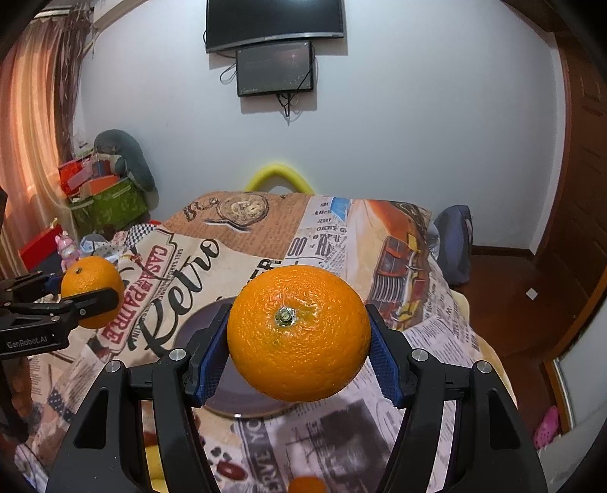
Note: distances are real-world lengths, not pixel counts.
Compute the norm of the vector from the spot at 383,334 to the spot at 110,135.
About 1.790 metres
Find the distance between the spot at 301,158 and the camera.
About 1.214 metres
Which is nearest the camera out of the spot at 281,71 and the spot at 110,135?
The spot at 281,71
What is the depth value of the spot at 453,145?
About 1.016 metres
